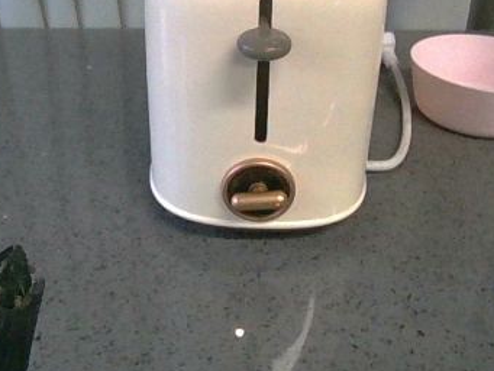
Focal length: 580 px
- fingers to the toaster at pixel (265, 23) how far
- 7.2 in
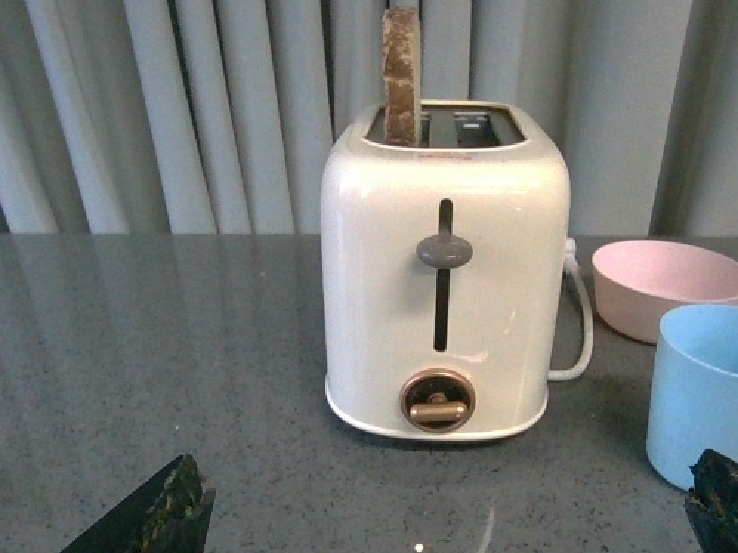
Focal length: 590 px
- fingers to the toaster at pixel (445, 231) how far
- 7.0 in
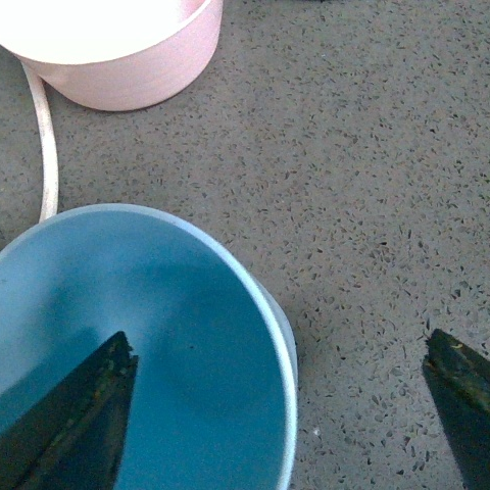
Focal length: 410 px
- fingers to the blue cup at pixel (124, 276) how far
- 2.0 in
